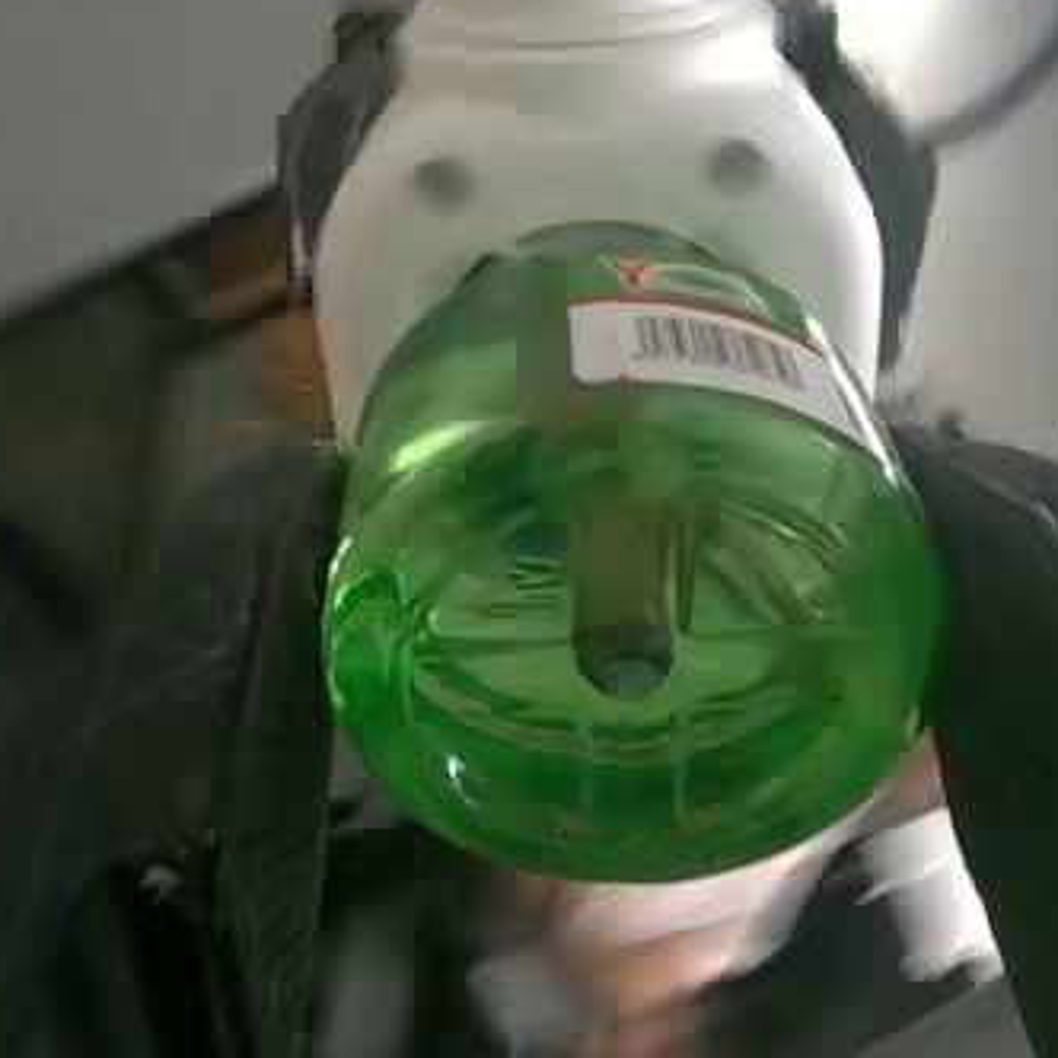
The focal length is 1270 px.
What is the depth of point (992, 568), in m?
0.078
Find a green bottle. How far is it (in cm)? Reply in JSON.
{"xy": [632, 607], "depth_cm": 7.7}
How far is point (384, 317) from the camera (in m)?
0.114
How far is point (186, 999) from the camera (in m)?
0.060
